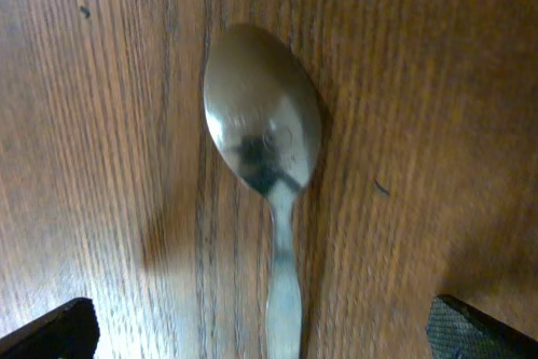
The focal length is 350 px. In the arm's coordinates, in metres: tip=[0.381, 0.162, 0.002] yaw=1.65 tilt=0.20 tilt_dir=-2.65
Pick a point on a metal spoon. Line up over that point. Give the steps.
Metal spoon: pixel (260, 99)
Spot straight below the gripper: (265, 291)
Error right in the picture ≈ -0.001 m
Error up in the picture ≈ 0.057 m
Picture right, in the arm's axes = (cos(yaw), sin(yaw)) = (cos(1.65), sin(1.65)) = (-0.079, 0.997)
Picture up, in the arm's axes = (-sin(yaw), cos(yaw)) = (-0.997, -0.079)
Move = error right · picture right + error up · picture up = -0.001 · (-0.079, 0.997) + 0.057 · (-0.997, -0.079) = (-0.057, -0.005) m
Goal = tip + move = (0.381, 0.162) + (-0.057, -0.005) = (0.324, 0.157) m
Distance to move = √((-0.057)² + (-0.005)²) = 0.057 m
Lined up already (within 0.02 m)? 0.057 ≥ 0.02, so no
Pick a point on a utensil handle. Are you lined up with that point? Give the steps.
Utensil handle: pixel (284, 304)
Spot straight below the gripper: (265, 291)
Error right in the picture ≈ 0.006 m
Error up in the picture ≈ -0.003 m
Picture right, in the arm's axes = (cos(yaw), sin(yaw)) = (cos(1.65), sin(1.65)) = (-0.079, 0.997)
Picture up, in the arm's axes = (-sin(yaw), cos(yaw)) = (-0.997, -0.079)
Move = error right · picture right + error up · picture up = 0.006 · (-0.079, 0.997) + (-0.003) · (-0.997, -0.079) = (0.003, 0.006) m
Goal = tip + move = (0.381, 0.162) + (0.003, 0.006) = (0.384, 0.168) m
Distance to move = √(0.003² + 0.006²) = 0.007 m
Lined up (within 0.02 m)? 0.007 < 0.02, so yes
